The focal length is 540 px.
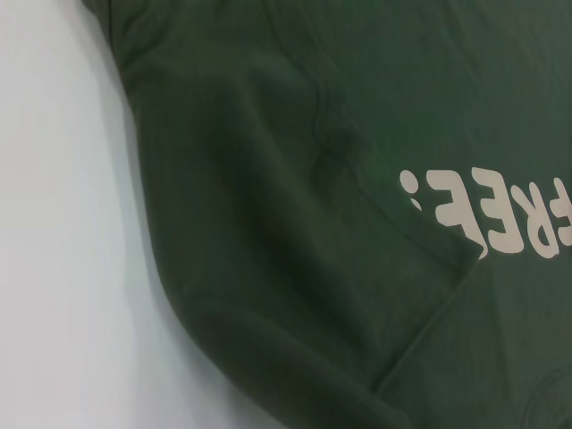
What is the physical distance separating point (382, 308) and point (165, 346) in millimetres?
97

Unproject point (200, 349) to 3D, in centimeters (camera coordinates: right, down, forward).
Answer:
(-2.8, 4.6, 19.2)

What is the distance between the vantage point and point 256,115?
22.6 cm

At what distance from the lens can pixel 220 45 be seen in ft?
0.781

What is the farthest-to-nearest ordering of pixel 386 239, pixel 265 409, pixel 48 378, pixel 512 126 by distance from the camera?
pixel 512 126, pixel 386 239, pixel 265 409, pixel 48 378

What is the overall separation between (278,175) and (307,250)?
0.032 meters

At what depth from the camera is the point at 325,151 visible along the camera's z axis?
0.841 feet

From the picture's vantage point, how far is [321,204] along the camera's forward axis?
24.1 cm

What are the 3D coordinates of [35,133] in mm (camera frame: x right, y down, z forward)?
(-83, -28, 186)

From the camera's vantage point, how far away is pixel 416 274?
26.0 cm

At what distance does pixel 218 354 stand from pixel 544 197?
10.26 inches

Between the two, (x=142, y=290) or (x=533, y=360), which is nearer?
(x=142, y=290)

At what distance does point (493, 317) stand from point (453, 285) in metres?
0.032

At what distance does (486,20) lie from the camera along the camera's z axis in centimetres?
38.9

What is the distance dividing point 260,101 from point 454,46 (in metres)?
0.178

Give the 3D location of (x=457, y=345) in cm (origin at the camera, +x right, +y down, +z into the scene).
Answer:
(8.4, 6.1, 26.0)

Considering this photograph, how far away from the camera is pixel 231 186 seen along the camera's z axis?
21.2cm

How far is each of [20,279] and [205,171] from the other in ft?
0.246

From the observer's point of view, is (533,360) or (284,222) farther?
(533,360)

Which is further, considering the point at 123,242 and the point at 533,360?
the point at 533,360

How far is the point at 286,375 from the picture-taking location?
0.194 metres

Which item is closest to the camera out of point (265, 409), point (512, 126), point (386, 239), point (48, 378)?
point (48, 378)

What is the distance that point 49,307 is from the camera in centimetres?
17.1
